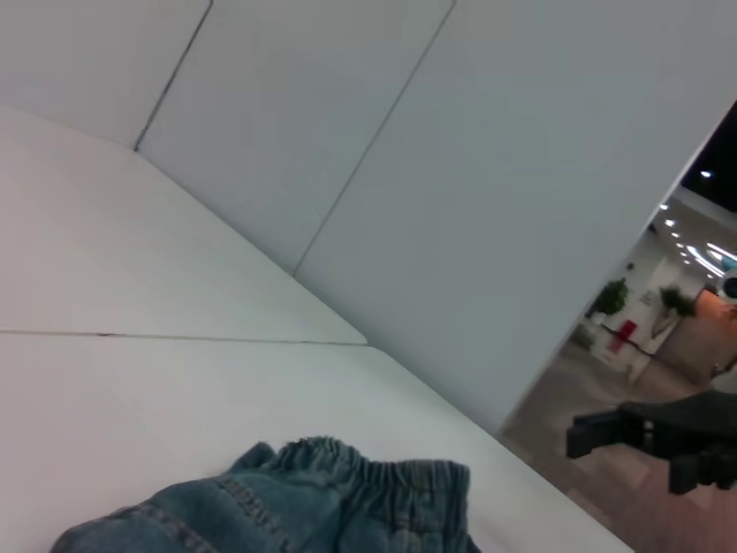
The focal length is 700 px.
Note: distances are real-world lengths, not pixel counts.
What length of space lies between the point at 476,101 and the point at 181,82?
540 millimetres

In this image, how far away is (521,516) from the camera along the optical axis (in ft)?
2.28

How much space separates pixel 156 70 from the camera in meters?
1.19

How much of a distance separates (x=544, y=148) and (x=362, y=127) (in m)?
0.28

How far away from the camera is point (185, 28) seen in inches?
46.66

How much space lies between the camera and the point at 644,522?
3.08m

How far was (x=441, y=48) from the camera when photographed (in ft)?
3.27

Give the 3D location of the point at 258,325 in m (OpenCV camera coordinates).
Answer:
(-0.114, 0.052, 0.786)

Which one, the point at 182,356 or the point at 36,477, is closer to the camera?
the point at 36,477

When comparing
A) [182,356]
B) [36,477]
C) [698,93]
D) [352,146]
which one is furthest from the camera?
[352,146]

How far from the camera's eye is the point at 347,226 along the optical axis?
1042mm

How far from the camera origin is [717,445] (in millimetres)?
512

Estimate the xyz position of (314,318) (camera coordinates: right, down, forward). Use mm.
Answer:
(-61, 52, 930)

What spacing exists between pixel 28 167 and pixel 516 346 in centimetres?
64.3

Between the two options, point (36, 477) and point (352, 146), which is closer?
point (36, 477)

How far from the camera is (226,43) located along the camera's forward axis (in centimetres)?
117.8

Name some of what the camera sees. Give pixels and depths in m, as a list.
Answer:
- waist [385,477]: 0.406 m

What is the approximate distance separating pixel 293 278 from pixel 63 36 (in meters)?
0.49
